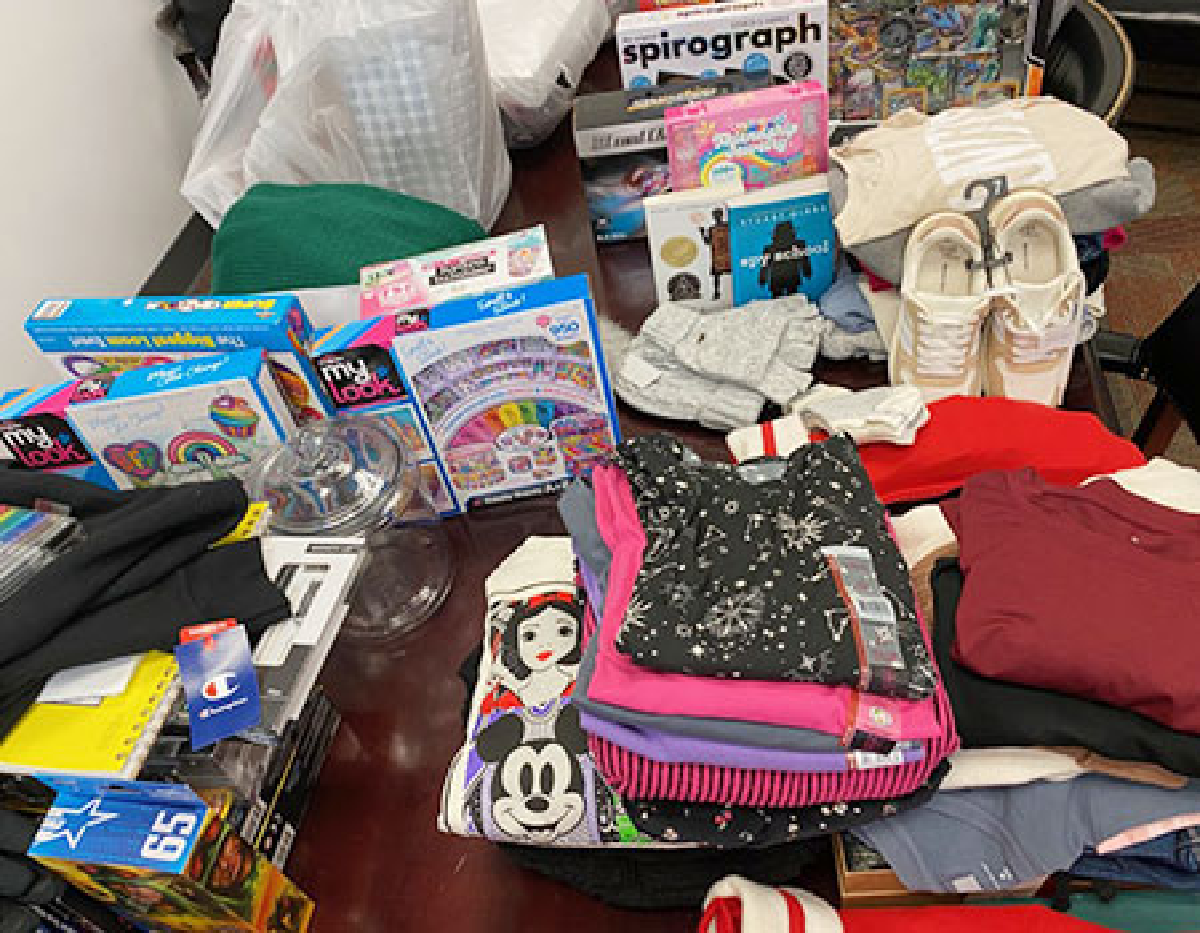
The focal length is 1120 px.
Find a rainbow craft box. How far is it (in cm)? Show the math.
Pixel: (180, 337)
Edges: (25, 323), (305, 347)
Span in the image = sqrt((305 - 25)^2 + (347 - 323)^2) = 281 px
Actual span ≈ 26.3 cm
Depth = focal length * actual span / span in the image = 1120 * 26.3 / 281 = 104.8 cm
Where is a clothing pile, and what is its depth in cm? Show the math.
Pixel: (702, 665)
Edges: (452, 766), (910, 601)
Span in the image = sqrt((910 - 452)^2 + (766 - 601)^2) = 487 px
Actual span ≈ 35.4 cm
Depth = focal length * actual span / span in the image = 1120 * 35.4 / 487 = 81.4 cm
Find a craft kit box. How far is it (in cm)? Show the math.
Pixel: (489, 390)
Edges: (318, 369), (614, 406)
Span in the image = sqrt((614 - 318)^2 + (406 - 369)^2) = 298 px
Actual span ≈ 28.1 cm
Depth = focal length * actual span / span in the image = 1120 * 28.1 / 298 = 105.6 cm
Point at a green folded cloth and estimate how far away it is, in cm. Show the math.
Pixel: (324, 235)
Edges: (214, 249), (478, 225)
Span in the image = sqrt((478 - 214)^2 + (249 - 225)^2) = 265 px
Actual span ≈ 28.8 cm
Depth = focal length * actual span / span in the image = 1120 * 28.8 / 265 = 121.7 cm
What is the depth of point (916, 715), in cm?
76.9
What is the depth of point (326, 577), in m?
0.907
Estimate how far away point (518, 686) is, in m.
0.900
